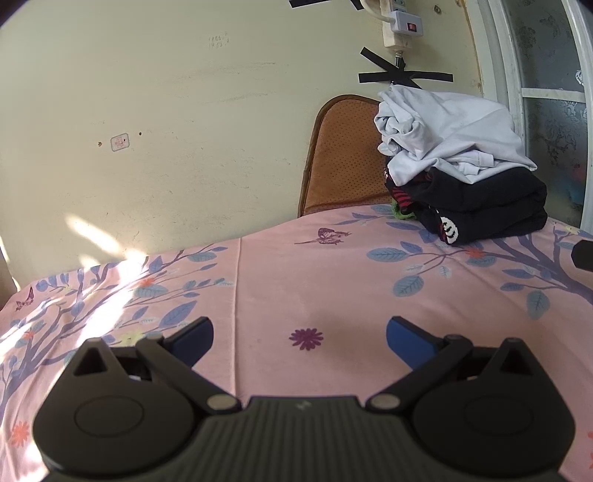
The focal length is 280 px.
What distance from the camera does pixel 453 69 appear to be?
1.429ft

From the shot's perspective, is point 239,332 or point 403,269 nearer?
point 239,332

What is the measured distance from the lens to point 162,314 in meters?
0.268

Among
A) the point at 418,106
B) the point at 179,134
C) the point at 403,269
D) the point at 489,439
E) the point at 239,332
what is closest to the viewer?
the point at 489,439

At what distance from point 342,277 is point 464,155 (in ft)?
0.692

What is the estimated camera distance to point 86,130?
32.0cm

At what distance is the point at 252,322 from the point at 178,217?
27.4 cm

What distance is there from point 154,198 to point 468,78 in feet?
2.279

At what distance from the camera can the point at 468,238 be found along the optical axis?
0.276 metres

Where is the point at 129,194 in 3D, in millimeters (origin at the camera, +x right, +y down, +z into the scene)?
(-287, -98, 386)

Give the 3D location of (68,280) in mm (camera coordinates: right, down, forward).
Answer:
(-445, 52, 382)

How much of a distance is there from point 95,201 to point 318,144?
39.6cm

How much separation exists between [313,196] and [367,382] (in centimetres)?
35.0

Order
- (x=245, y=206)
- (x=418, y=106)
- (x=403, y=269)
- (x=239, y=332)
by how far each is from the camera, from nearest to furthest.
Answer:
1. (x=239, y=332)
2. (x=403, y=269)
3. (x=418, y=106)
4. (x=245, y=206)

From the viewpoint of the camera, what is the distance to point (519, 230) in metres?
0.280

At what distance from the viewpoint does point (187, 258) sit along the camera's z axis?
41.2 centimetres

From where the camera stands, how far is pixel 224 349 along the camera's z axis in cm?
20.8

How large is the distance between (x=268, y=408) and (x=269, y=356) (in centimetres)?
14.3

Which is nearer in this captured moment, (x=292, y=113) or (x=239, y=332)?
(x=239, y=332)

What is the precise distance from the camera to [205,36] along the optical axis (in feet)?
1.048

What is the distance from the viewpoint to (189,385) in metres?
0.067

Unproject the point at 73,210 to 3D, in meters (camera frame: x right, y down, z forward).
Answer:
(-0.407, -0.077, 0.361)

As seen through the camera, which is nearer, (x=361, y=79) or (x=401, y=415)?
(x=401, y=415)
